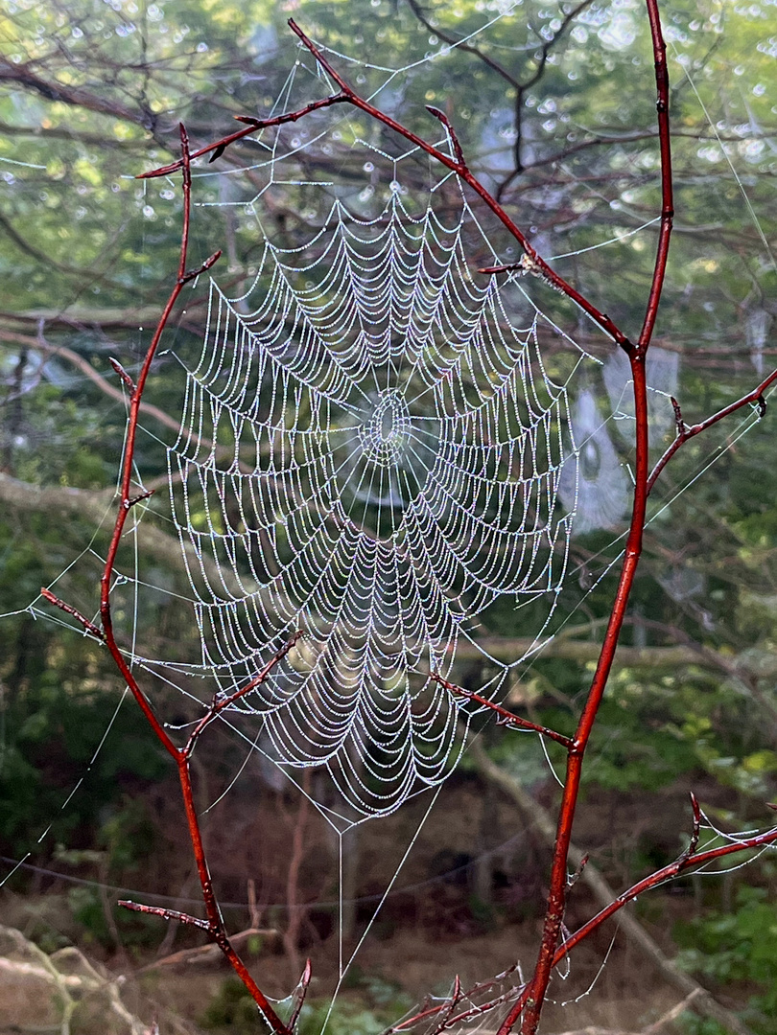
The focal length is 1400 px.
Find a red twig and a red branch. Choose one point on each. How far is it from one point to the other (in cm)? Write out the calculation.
Red twig: pixel (469, 180), depth ≈ 53.7 cm
Red branch: pixel (503, 712), depth ≈ 50.5 cm
Gap across the image ≈ 20.0 cm
Depth gap = 53.7 - 50.5 = 3.2 cm
Distance = √(gap across the image² + depth gap²) = √(20.0² + 3.2²) = 20.3 cm
